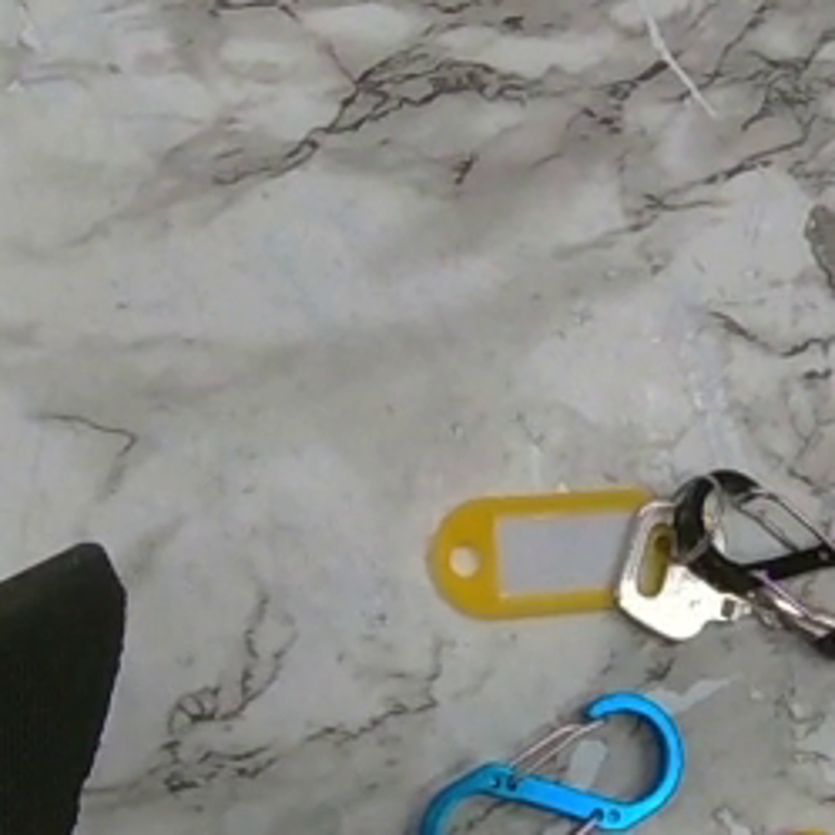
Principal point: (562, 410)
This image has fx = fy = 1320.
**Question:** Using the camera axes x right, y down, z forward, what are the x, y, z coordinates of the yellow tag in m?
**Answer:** -0.008, 0.026, 0.244

